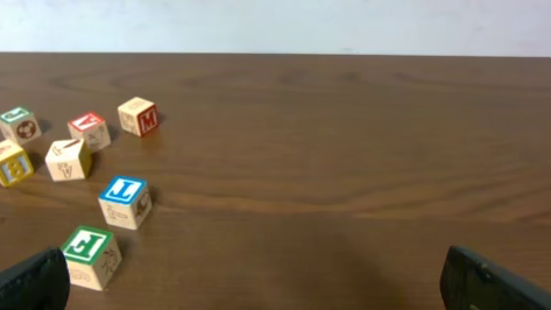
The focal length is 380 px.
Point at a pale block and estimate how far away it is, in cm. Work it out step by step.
Location: (90, 248)
Endpoints: (83, 285), (97, 230)
Apparent size = √((97 - 83)² + (285 - 230)²) = 57 px
Actual size ≈ 3.9 cm
Depth = focal length × actual size / apparent size = 380 × 3.9 / 57 = 26.0 cm
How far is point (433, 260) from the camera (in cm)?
28.4
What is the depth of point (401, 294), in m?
0.263
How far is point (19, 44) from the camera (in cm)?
62.1
